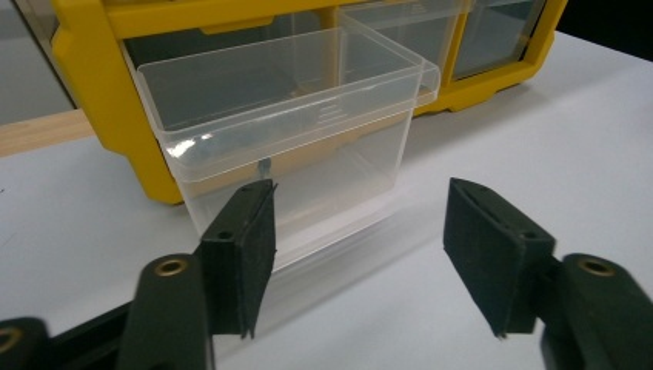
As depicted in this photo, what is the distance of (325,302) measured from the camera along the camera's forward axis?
0.585 ft

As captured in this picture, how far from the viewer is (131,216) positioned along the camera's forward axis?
21.9 cm

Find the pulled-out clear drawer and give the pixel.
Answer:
(293, 131)

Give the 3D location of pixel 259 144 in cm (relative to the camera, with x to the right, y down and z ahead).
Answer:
(-2.4, -1.4, 11.7)

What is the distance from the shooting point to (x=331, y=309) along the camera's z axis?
0.577ft

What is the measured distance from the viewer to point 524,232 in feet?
0.239

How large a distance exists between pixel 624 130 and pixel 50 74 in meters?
1.498

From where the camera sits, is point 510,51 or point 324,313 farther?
point 510,51

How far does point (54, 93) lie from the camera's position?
45.55 inches

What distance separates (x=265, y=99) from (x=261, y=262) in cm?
14.8

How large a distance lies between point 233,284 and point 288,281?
0.122 metres

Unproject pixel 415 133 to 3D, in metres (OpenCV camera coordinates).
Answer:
(0.077, -0.045, 0.293)

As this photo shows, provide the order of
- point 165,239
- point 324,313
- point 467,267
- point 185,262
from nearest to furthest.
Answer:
point 185,262 < point 467,267 < point 324,313 < point 165,239

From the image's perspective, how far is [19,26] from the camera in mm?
1027

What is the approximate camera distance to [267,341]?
16.3cm

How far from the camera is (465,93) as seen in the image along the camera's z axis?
30.8 cm

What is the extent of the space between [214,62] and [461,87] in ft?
0.743

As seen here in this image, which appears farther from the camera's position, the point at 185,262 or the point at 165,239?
the point at 165,239
